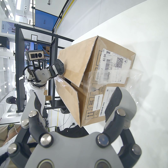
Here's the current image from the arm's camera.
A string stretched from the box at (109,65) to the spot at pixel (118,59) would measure 4 cm.
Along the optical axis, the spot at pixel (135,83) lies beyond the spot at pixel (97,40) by 9 cm.
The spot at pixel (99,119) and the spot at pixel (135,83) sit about 17 cm from each other.
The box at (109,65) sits 21 cm from the camera.
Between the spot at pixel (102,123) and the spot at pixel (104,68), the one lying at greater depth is the spot at pixel (102,123).
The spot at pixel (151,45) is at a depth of 22 cm.
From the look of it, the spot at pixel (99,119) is 26 cm from the camera.
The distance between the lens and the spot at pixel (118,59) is 22 cm.
